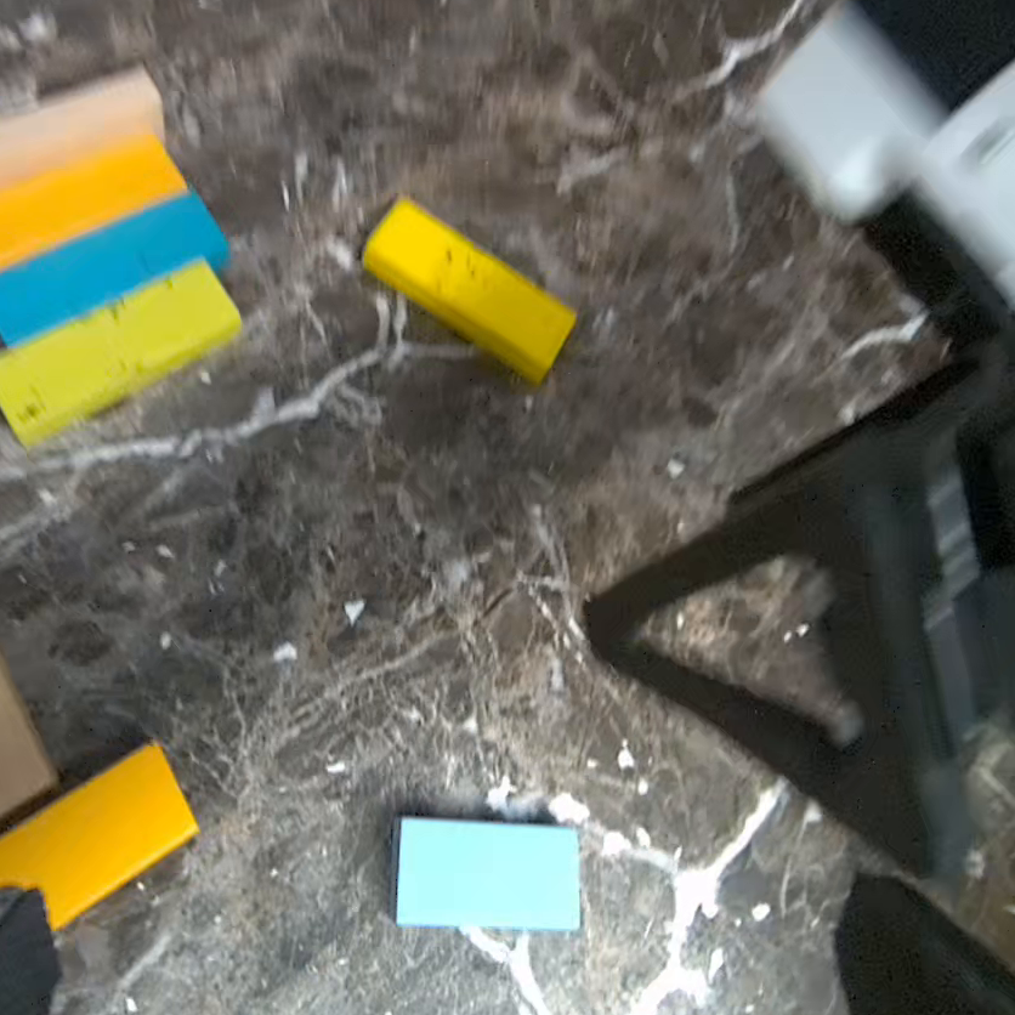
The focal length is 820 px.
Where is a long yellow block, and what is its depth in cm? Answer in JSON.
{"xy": [425, 259], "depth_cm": 34.3}
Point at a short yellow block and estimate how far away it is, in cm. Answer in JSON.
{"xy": [102, 835], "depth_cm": 24.0}
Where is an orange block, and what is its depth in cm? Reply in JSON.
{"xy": [12, 224], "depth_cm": 31.1}
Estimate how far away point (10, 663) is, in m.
0.266
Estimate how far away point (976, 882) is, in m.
0.311
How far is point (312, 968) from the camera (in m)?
0.253
